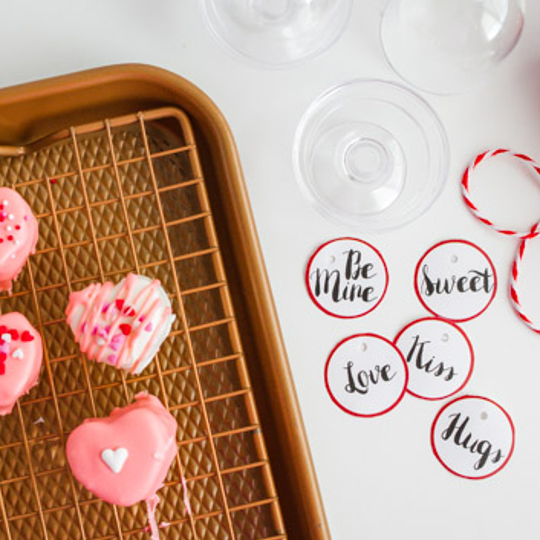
- width across the pink heart cake at [124, 452]: 0.036 m
- the pink heart cake at [124, 452] / the round paper gift tag at [473, 436] distance: 0.132 m
- the round paper gift tag at [473, 436]_width: 0.029 m
